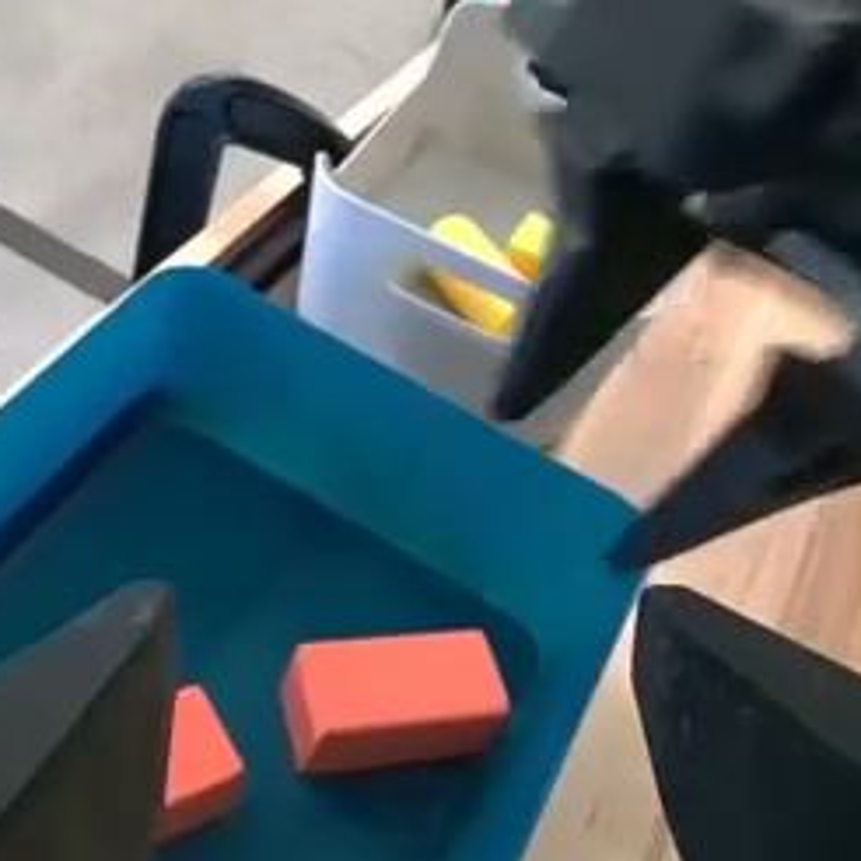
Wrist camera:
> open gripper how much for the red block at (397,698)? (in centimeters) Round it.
roughly 4 centimeters
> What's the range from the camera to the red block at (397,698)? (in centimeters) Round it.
roughly 33 centimeters
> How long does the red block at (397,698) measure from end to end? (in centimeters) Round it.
roughly 7 centimeters
